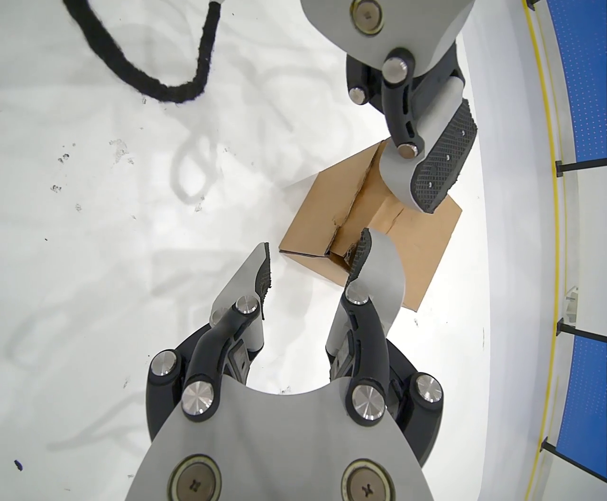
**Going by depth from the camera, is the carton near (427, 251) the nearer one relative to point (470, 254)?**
yes

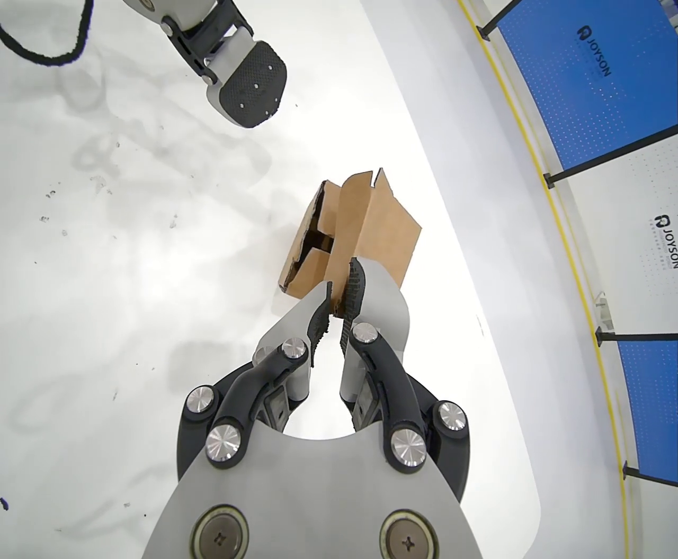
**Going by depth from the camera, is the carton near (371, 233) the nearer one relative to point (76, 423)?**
yes

